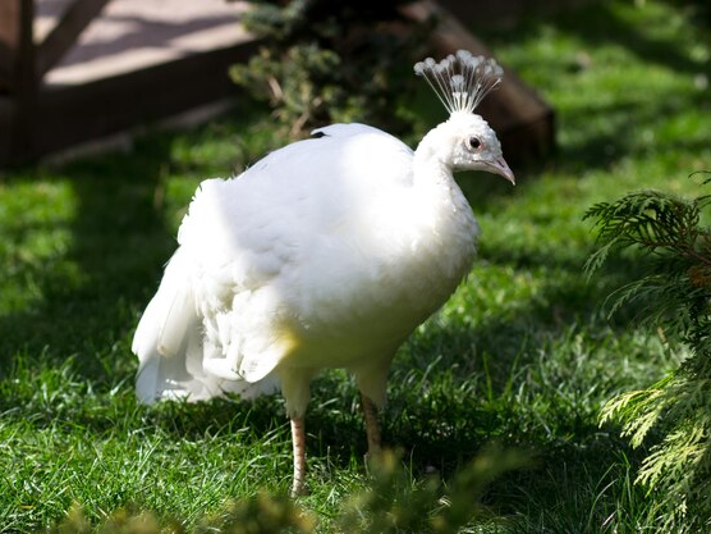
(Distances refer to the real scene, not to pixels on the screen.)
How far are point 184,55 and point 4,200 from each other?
1.91 meters

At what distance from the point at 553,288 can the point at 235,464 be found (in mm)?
1974

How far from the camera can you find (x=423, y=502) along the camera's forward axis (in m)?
2.09

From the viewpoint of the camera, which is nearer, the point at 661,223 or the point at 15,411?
the point at 661,223

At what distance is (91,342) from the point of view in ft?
14.4

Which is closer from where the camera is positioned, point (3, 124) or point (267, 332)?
point (267, 332)

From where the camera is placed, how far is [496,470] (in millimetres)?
2067

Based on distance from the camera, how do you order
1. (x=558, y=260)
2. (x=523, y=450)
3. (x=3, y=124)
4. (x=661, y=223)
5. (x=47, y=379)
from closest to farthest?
(x=661, y=223) → (x=523, y=450) → (x=47, y=379) → (x=558, y=260) → (x=3, y=124)

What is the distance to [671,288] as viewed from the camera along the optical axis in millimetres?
2804

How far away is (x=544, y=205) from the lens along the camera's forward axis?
6.19 m

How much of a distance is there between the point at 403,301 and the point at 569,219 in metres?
3.13

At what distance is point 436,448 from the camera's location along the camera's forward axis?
3684 mm

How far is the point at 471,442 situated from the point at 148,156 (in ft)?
12.6

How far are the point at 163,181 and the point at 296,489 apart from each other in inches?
134

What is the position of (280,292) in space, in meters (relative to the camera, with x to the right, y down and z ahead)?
(-0.20, 0.07, 3.14)

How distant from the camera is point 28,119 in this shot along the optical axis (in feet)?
22.1

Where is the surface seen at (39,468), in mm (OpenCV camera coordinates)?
(-924, 586, 3415)

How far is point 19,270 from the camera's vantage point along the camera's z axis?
5.31 m

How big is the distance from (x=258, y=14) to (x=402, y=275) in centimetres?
238

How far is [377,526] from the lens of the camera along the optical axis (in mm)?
2060

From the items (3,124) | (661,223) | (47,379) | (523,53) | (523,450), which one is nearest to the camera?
(661,223)

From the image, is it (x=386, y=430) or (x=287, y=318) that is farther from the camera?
(x=386, y=430)

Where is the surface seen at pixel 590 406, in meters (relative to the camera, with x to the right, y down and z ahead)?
(0.78, 0.46, 3.88)
